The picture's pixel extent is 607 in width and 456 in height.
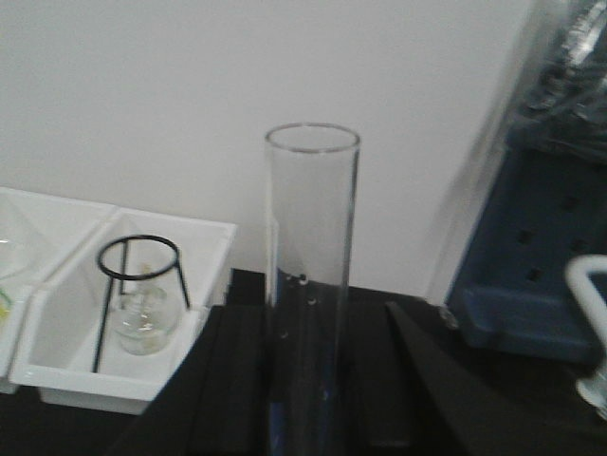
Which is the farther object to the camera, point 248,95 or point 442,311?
point 442,311

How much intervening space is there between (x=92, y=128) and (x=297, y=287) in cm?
59.7

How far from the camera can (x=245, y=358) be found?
0.293ft

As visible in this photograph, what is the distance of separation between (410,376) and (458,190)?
572 mm

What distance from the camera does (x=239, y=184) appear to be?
640 mm

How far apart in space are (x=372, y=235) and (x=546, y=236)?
0.733 feet

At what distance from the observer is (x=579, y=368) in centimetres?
61.2

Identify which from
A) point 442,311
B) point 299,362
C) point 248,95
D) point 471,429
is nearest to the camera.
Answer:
point 471,429

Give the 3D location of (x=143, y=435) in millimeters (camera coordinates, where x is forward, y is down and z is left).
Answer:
(69, 32, 23)

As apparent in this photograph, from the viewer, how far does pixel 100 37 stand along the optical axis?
22.08 inches

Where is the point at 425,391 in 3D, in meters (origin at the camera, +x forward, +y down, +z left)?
(0.077, 0.029, -0.020)

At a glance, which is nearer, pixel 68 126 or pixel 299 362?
pixel 299 362

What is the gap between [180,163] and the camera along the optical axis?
63.1cm

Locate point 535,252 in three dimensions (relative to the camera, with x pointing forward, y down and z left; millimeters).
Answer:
(626, 50, -308)

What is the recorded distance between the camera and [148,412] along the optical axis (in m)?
0.075

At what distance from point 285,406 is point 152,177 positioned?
59.0 centimetres

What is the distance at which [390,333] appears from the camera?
3.87 inches

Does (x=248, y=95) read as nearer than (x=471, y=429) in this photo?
No

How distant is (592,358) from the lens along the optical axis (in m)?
0.599

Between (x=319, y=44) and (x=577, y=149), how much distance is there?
30.0cm

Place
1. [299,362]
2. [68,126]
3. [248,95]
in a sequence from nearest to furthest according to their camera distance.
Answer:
[299,362]
[248,95]
[68,126]

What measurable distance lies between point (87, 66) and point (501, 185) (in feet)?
1.737

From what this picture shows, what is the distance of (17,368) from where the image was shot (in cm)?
42.3
